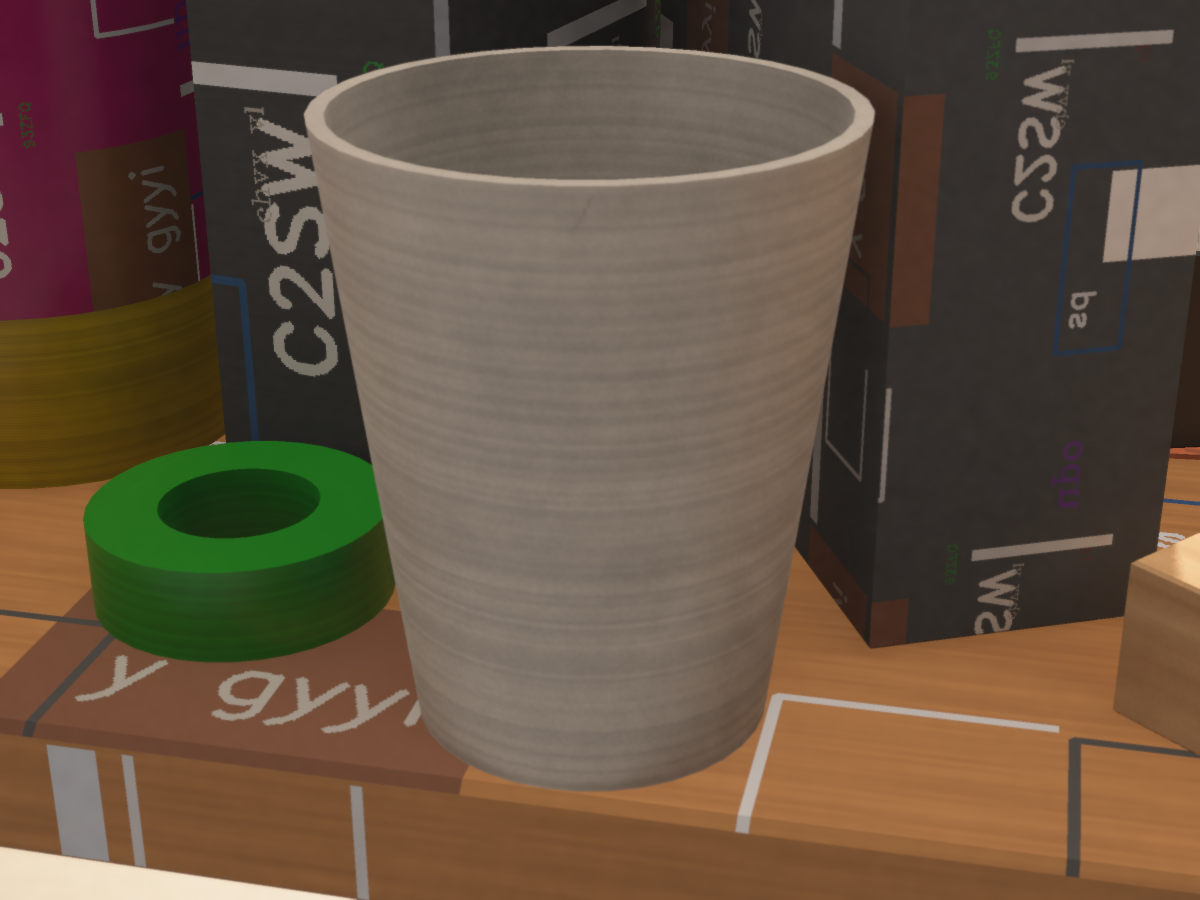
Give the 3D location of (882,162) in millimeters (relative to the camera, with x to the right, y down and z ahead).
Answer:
(49, -49, 327)

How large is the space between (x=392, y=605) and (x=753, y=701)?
0.085 metres

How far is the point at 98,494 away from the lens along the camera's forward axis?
380 mm

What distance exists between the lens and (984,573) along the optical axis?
35.7 cm

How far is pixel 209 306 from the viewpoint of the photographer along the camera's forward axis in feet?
1.433

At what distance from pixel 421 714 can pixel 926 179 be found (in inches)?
5.06

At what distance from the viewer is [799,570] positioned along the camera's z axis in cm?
39.0

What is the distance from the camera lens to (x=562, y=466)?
28.5 centimetres

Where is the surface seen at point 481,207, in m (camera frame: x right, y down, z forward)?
(-0.017, -0.034, 0.266)

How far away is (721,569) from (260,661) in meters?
0.102

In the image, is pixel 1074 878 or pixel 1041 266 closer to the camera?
pixel 1074 878

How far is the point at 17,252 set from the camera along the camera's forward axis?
40.2 centimetres

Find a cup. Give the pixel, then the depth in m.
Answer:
[590,382], 0.278 m

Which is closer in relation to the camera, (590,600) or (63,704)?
(590,600)

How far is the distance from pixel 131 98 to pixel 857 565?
181 mm

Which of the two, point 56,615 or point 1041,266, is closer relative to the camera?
point 1041,266

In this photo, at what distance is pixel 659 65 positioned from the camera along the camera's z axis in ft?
1.115

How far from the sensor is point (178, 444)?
437 millimetres
